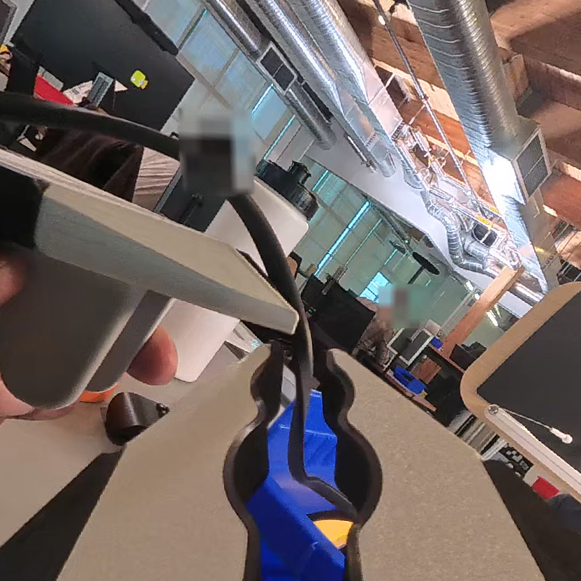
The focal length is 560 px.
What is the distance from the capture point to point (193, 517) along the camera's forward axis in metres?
0.079

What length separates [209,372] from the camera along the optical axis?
61.3 centimetres

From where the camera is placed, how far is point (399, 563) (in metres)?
0.070

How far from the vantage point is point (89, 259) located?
133mm
